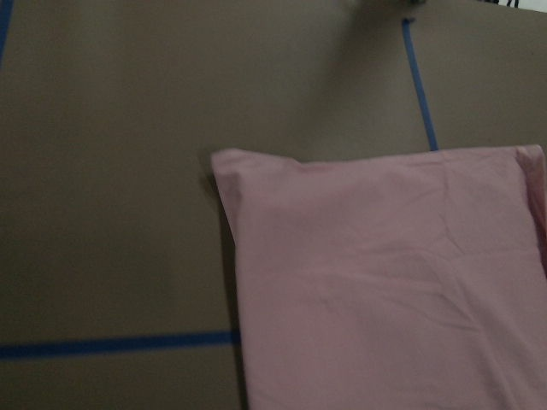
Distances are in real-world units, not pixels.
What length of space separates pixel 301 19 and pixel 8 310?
0.371 m

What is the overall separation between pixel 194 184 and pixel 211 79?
10.7cm

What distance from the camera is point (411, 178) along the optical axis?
1.247 ft

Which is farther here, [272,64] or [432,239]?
[272,64]

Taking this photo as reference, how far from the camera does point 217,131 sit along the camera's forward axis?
344 millimetres

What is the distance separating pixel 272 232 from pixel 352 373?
12.4cm

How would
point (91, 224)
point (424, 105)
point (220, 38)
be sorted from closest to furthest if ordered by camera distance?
point (91, 224) < point (220, 38) < point (424, 105)

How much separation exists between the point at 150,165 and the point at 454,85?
0.339 metres

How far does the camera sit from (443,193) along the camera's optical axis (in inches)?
15.11

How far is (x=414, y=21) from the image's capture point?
1.517ft

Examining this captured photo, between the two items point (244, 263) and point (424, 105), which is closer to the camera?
point (244, 263)

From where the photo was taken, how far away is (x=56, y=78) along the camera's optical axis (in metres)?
0.326

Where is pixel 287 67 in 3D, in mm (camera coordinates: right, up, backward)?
(13, 137, -389)

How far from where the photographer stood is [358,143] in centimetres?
37.9

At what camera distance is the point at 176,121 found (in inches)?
13.32

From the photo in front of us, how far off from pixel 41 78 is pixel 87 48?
0.047 metres

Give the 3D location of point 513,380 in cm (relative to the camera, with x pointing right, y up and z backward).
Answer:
(20.2, -14.6, -33.3)

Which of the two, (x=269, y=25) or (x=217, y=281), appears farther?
(x=269, y=25)

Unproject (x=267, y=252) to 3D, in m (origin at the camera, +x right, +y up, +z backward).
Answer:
(-0.005, -0.036, -0.316)

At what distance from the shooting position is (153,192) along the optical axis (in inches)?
12.27

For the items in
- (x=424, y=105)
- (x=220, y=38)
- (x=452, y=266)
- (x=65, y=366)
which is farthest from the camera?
(x=424, y=105)

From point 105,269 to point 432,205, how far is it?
28.9 cm

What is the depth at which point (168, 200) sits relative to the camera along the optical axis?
312 mm
